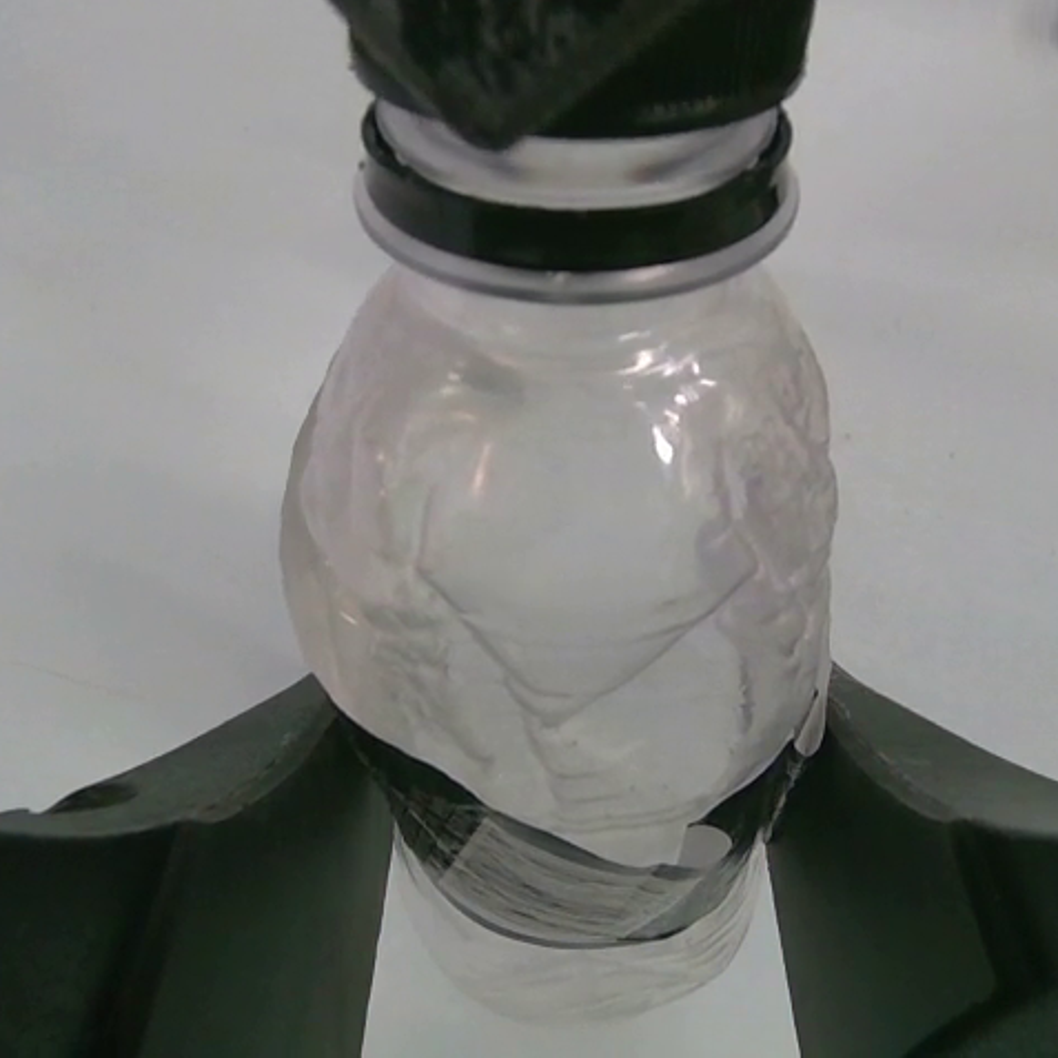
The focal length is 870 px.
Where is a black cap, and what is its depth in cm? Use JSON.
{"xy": [502, 65], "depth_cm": 5.0}
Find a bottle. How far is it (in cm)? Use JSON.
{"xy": [560, 509], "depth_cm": 7.1}
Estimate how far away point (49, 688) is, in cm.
33.2
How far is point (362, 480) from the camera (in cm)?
7.6
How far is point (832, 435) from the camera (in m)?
0.290
